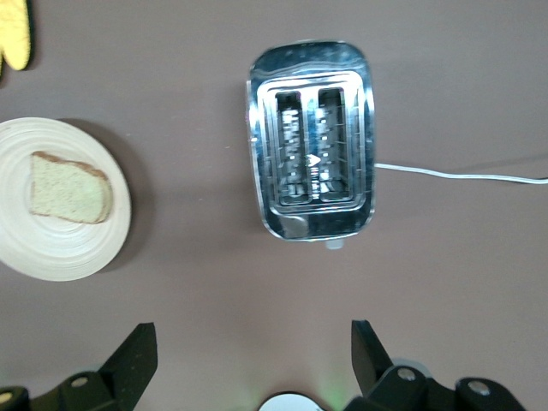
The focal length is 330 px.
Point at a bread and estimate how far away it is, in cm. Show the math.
Position in the image: (73, 192)
Opposite edges: (33, 182), (112, 197)
Size in the image = √((112 - 33)² + (197 - 182)²) = 80 px
True size ≈ 15.2 cm
Depth = focal length × true size / size in the image = 330 × 15.2 / 80 = 62.7 cm
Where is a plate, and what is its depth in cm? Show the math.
Position in the image: (52, 248)
Opposite edges: (65, 123), (65, 280)
Size in the image = 280 - 123 = 157 px
True size ≈ 29.4 cm
Depth = focal length × true size / size in the image = 330 × 29.4 / 157 = 61.8 cm
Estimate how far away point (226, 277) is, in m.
0.650
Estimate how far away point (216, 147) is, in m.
0.594
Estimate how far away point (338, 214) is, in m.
0.427
